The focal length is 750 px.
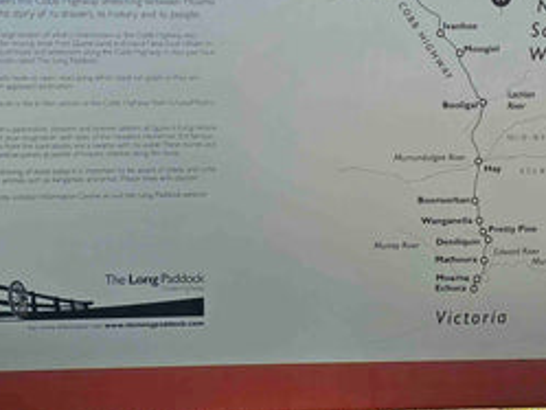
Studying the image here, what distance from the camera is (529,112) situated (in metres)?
2.06

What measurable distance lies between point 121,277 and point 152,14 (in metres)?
0.70

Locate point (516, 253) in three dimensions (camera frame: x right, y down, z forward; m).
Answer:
(0.66, 0.12, 2.13)

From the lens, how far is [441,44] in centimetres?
200

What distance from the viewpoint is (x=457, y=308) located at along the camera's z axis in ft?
7.02

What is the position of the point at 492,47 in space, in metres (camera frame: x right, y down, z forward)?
(0.59, -0.43, 2.01)

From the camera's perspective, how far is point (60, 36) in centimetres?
188

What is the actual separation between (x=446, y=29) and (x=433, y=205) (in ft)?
1.56

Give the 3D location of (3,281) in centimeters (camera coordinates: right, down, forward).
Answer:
(-71, 19, 198)

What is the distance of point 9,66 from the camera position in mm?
1882

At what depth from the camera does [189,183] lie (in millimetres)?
2002

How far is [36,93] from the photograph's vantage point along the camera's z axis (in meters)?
1.90

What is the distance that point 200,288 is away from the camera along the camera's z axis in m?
2.05

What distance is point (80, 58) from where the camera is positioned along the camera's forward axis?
74.7 inches
